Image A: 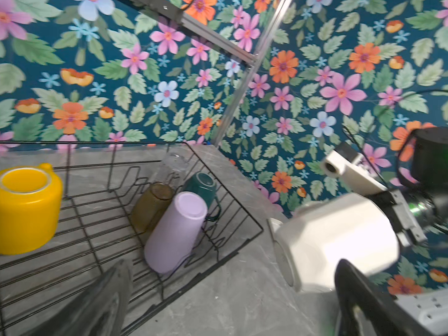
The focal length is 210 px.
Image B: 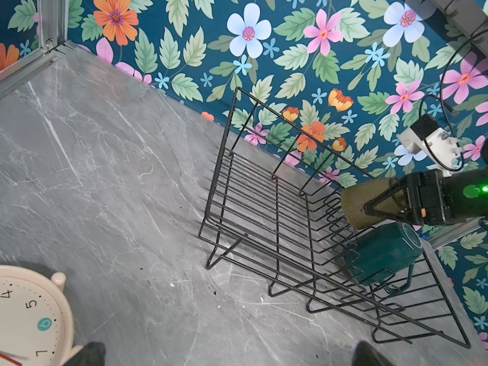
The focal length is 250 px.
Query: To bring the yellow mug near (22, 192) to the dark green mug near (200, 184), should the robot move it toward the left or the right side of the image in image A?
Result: right
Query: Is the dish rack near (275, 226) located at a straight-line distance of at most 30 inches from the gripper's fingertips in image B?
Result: yes
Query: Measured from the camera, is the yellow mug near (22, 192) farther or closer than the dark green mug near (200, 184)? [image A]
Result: closer
